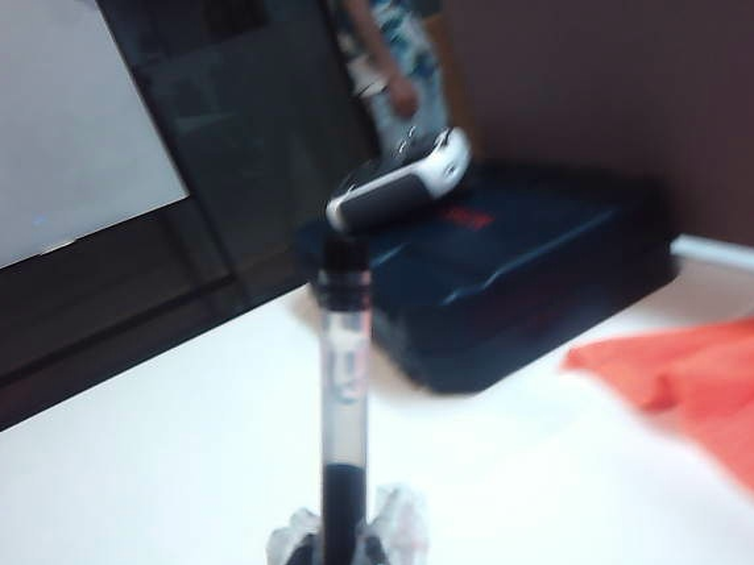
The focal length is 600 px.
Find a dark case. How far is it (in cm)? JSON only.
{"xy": [500, 273], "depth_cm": 46.1}
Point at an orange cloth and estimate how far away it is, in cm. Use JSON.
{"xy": [737, 378], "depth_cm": 36.9}
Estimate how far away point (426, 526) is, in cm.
37.8
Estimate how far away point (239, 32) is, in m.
2.370
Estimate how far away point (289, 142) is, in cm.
255.7
